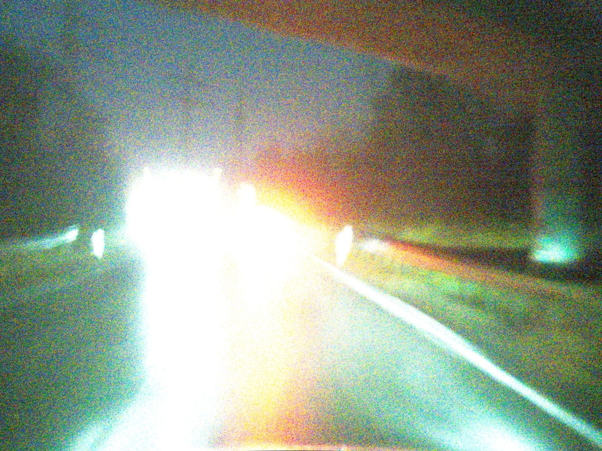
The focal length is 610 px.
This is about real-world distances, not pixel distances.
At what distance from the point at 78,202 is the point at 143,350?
36.3 metres

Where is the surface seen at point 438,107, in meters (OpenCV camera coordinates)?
(7.19, -5.91, 31.87)

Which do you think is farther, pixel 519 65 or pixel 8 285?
pixel 8 285

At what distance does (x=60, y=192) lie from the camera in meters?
33.4

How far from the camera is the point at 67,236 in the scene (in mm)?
30868

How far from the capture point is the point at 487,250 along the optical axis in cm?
2100

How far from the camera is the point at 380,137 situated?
32.6 m

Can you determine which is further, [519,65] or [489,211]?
[489,211]

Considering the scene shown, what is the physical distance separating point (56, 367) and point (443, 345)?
471 centimetres

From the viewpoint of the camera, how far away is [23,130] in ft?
90.5

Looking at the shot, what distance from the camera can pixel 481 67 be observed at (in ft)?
42.4

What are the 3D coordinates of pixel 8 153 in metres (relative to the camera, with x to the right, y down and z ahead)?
(-12.39, -2.92, 25.57)

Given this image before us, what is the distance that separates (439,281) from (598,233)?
23.3 feet

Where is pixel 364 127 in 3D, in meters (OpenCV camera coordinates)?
(3.49, -5.08, 33.21)

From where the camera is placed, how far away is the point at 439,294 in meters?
13.6

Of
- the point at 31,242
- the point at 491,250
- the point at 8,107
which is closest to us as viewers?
the point at 491,250

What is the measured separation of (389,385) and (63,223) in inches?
1204

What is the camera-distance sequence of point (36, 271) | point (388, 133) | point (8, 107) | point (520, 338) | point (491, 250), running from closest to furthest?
point (520, 338) → point (36, 271) → point (491, 250) → point (8, 107) → point (388, 133)

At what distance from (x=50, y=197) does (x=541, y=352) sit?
30.9m

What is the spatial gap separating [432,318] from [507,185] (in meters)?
17.3

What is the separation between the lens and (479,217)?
77.8 feet

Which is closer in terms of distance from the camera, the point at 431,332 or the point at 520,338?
the point at 520,338

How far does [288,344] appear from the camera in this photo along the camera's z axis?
753 cm
